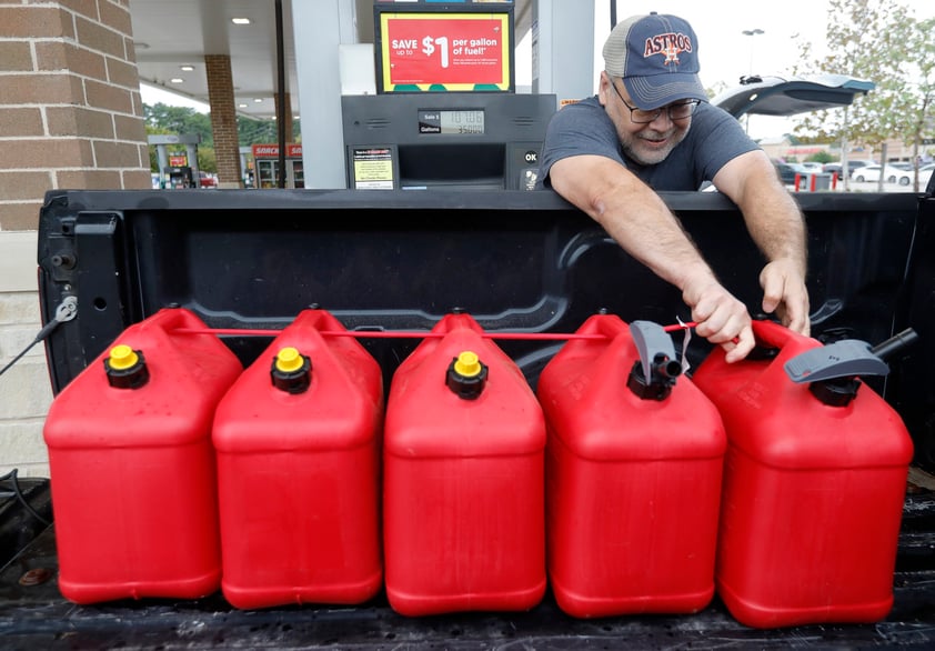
**Question:** Do you know how wide the baseball cap at column 655, row 59 is in metres?
**Answer:** 0.16 m.

**Question:** How wide must the gripper open to fit around the red gas can at column 807, row 483 in metres?
**Answer:** 0.24 m.

**Question:** Please, the length of the red gas can at column 807, row 483 in metres?
**Answer:** 0.37 m.

**Question:** distance the man's glasses at column 655, row 113 and the red gas can at column 807, row 483
Measure in metres.
**Answer:** 0.77 m.

**Question:** The length of the man's glasses is what in metres?
**Answer:** 0.13 m.

**Question:** How far away from the viewer does the baseball cap at column 655, row 59 sit in metres?
**Answer:** 1.50 m.

